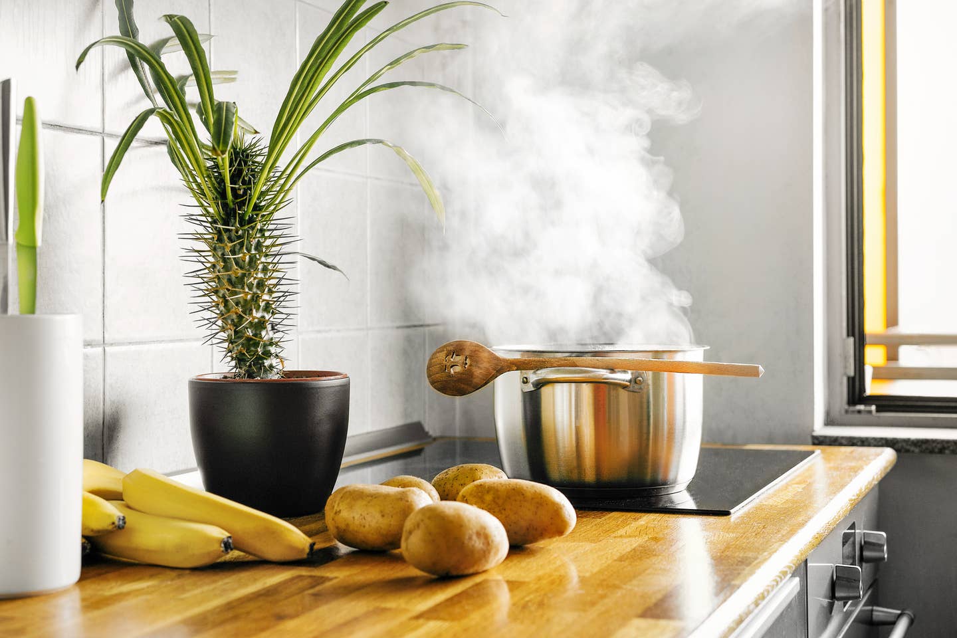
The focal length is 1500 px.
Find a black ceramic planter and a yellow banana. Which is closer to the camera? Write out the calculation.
Black ceramic planter: pixel (270, 437), depth ≈ 131.4 cm
Yellow banana: pixel (218, 514), depth ≈ 117.7 cm
Compare the depths: 117.7 < 131.4
Closer to the camera: yellow banana
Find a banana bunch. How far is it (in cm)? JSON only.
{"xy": [177, 522], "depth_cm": 117.1}
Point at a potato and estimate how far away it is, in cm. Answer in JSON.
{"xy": [522, 508], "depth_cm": 118.8}
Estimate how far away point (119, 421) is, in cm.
144.7
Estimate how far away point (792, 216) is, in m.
1.86
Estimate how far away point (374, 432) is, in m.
1.85
